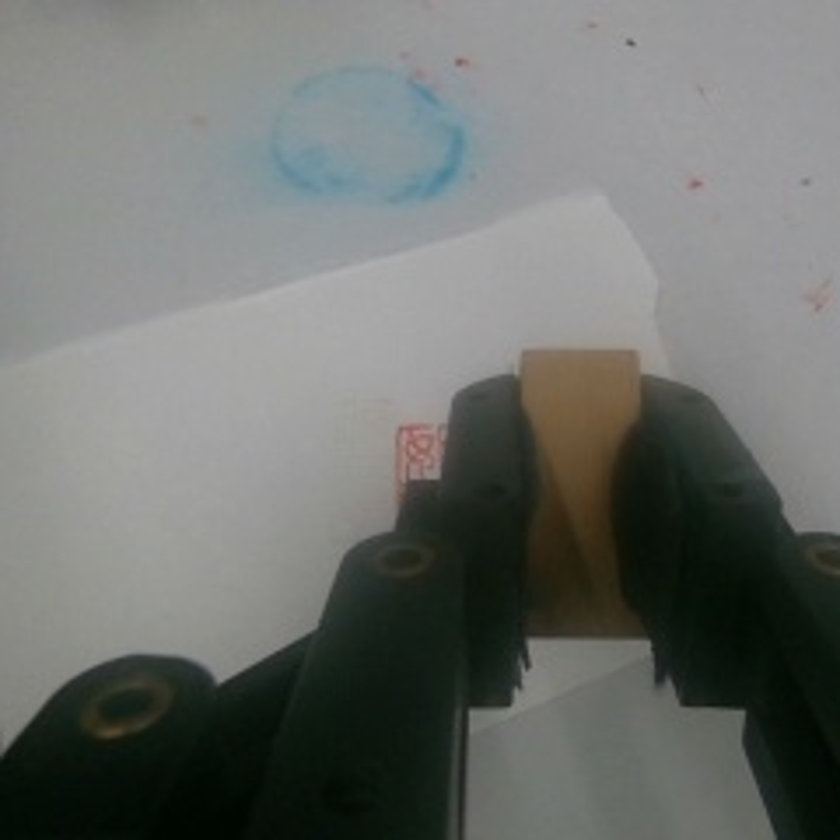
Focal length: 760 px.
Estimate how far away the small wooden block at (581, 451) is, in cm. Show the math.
Physical span ≈ 3.6 cm
Opposite edges: (580, 351), (584, 634)
Span in pixels = √((584 − 580)² + (634 − 351)²) = 283 px
Depth = focal length × physical span ÷ span in pixels = 760 × 3.6 ÷ 283 = 9.7 cm
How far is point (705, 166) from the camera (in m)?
0.202
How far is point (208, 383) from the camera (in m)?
0.163
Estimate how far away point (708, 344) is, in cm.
18.0
